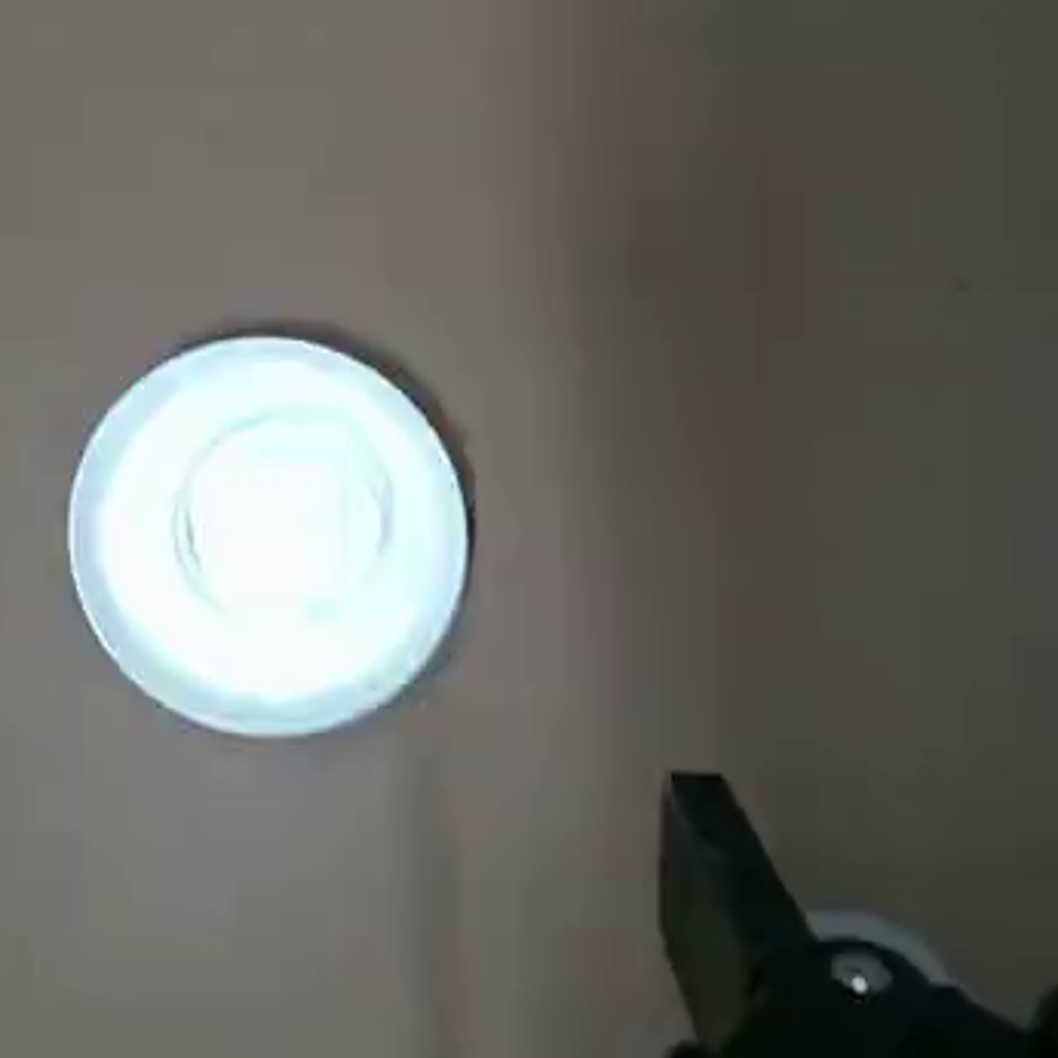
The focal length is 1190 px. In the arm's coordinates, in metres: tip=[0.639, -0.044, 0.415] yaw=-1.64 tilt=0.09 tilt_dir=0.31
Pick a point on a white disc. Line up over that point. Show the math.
White disc: pixel (265, 495)
Spot straight below the gripper: (407, 475)
Offset right in the picture: about -0.067 m
Offset up in the picture: about -0.010 m
Picture right, in the arm's axes = (cos(yaw), sin(yaw)) = (cos(-1.64), sin(-1.64)) = (-0.069, -0.998)
Picture up, in the arm's axes = (-sin(yaw), cos(yaw)) = (0.998, -0.069)
Move = offset right * picture right + offset up * picture up = -0.067 * (-0.069, -0.998) + (-0.010) * (0.998, -0.069) = (-0.005, 0.068) m
New position = tip + move = (0.639, -0.044) + (-0.005, 0.068) = (0.634, 0.024) m
Distance to move = sqrt((-0.005)^2 + 0.068^2) = 0.068 m
Already lined up (within 0.02 m)? 0.068 >= 0.02, so no
